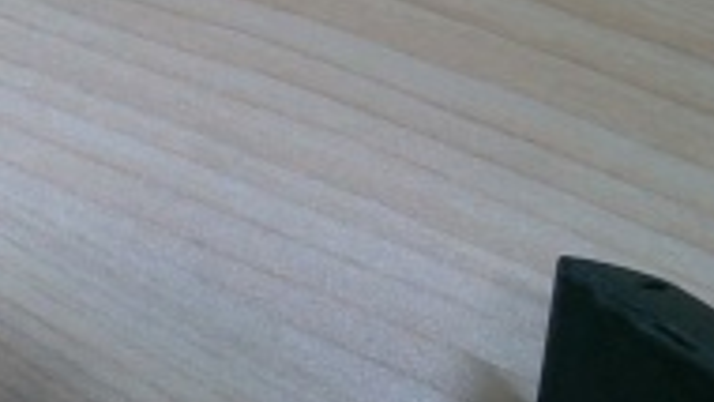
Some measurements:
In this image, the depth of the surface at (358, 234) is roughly 12.2cm.
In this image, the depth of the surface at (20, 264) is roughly 10.9cm.
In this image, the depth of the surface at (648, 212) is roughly 13.4cm.
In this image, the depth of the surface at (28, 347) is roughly 10.3cm.
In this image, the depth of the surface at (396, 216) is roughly 12.5cm.
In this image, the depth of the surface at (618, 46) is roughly 15.2cm.
